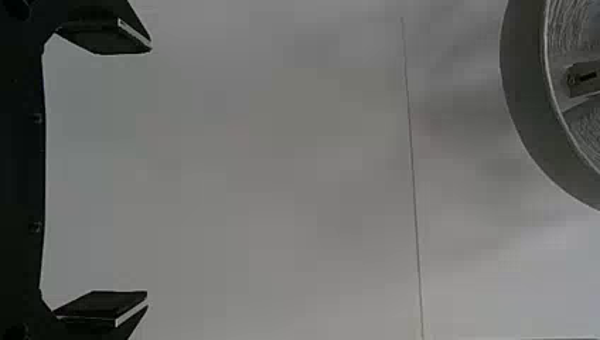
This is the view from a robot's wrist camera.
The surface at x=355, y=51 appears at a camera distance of 36.3 cm.
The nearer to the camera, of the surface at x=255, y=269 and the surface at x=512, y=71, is the surface at x=512, y=71.
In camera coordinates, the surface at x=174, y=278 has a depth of 38.4 cm.
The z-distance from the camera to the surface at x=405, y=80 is 35.9 cm.
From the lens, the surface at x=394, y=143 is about 36.0 cm away.
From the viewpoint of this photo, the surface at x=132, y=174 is 38.8 cm away.
